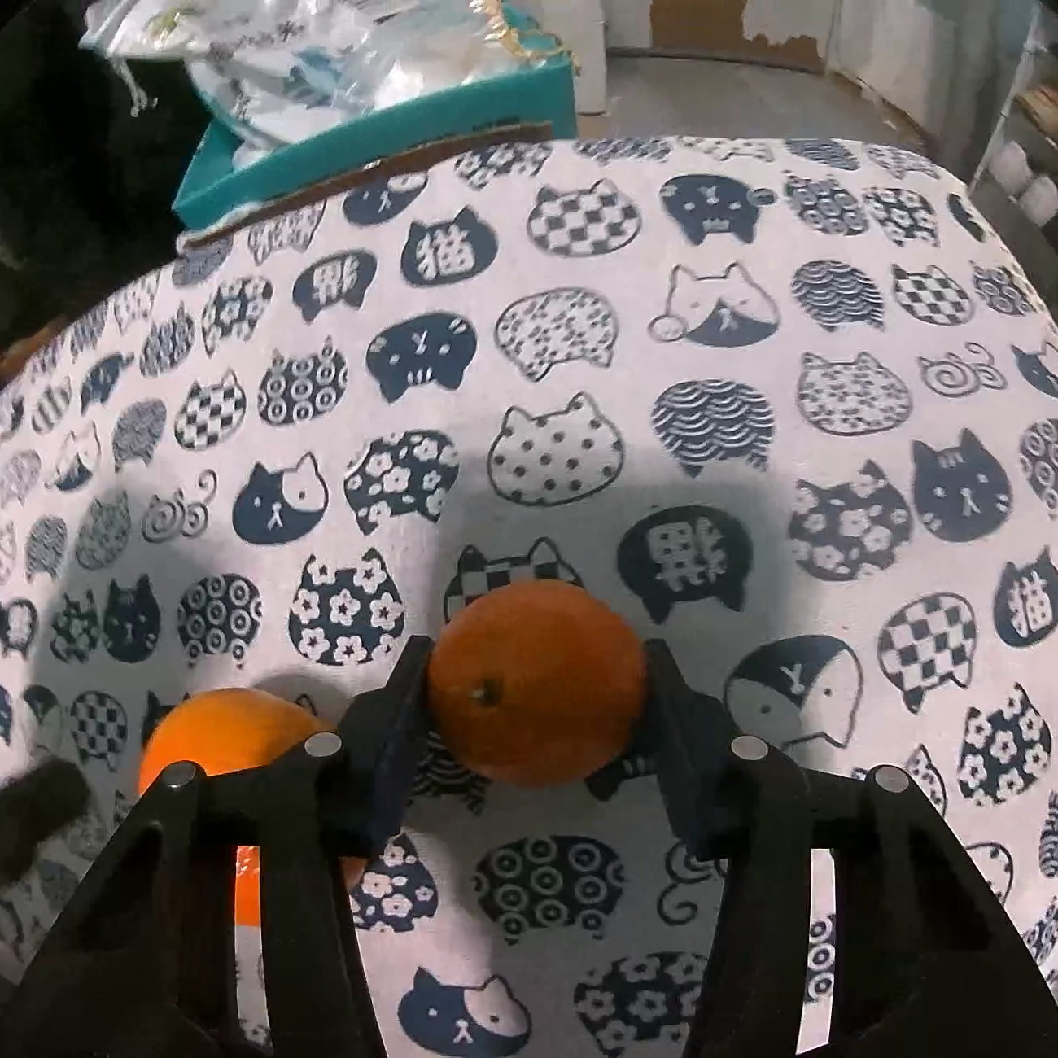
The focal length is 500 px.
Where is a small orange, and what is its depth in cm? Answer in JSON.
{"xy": [537, 677], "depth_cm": 9.1}
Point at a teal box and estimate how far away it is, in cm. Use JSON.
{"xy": [537, 93], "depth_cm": 28.0}
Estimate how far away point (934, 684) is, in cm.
11.1
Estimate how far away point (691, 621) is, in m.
0.133
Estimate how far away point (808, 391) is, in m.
0.144
